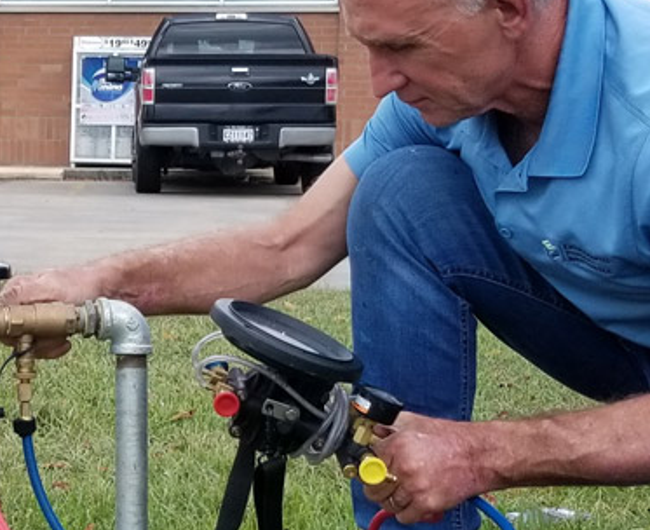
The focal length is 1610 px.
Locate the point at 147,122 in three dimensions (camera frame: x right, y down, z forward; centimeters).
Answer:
(-168, -135, 1564)

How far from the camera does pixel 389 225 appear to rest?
291 centimetres

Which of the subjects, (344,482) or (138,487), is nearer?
(138,487)

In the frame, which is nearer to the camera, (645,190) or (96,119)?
(645,190)

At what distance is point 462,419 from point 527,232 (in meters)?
0.44

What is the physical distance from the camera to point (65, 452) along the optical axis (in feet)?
14.3

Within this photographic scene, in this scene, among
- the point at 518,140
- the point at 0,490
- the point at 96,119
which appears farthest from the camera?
the point at 96,119

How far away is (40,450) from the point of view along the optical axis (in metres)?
4.37

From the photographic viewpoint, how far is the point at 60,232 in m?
11.4

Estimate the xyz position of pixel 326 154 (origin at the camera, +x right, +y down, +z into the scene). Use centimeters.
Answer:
(2, -104, 1532)

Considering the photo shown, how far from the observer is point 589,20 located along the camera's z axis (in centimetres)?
255

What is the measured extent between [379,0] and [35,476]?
0.91m

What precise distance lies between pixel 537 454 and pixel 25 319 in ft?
2.56

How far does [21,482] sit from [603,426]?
1939 millimetres

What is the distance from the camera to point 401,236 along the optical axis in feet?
9.52

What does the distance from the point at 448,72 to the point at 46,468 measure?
6.77ft

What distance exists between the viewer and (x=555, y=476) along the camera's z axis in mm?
2420

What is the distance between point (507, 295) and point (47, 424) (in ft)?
7.09

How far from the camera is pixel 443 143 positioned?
300cm

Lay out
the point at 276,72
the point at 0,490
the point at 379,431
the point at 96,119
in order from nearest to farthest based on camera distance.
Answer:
the point at 379,431, the point at 0,490, the point at 276,72, the point at 96,119

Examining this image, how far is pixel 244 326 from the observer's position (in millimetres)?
2205

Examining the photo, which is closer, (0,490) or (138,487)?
(138,487)

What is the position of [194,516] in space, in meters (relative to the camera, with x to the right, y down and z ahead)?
(-0.29, 0.56, 3.64)
